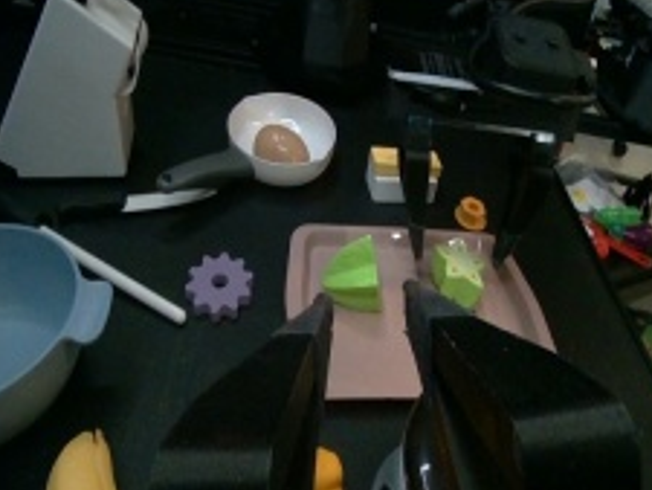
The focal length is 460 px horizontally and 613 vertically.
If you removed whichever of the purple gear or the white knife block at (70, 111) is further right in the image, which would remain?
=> the white knife block
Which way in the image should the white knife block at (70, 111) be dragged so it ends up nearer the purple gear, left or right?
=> right
